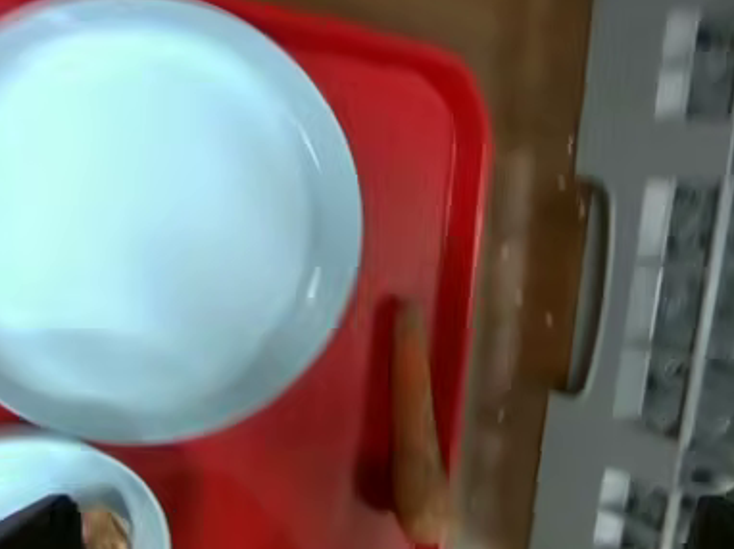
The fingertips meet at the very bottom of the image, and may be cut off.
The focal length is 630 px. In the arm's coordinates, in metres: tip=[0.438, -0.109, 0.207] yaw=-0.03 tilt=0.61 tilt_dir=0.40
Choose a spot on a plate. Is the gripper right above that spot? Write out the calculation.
Plate: at (129, 206)
Going straight down, the gripper lands at: (123, 295)
Error right in the image ≈ 0.006 m
Error up in the image ≈ 0.038 m
Image right, in the arm's axes = (cos(yaw), sin(yaw)) = (cos(-0.03), sin(-0.03)) = (1.000, -0.030)
Image up, in the arm's axes = (-sin(yaw), cos(yaw)) = (0.030, 1.000)
Move = error right × image right + error up × image up = 0.006 × (1.000, -0.030) + 0.038 × (0.030, 1.000) = (0.007, 0.038) m
Goal = tip + move = (0.438, -0.109) + (0.007, 0.038) = (0.445, -0.071) m
Distance to move = √(0.007² + 0.038²) = 0.039 m
Lined up (within 0.02 m)? 0.039 ≥ 0.02, so no
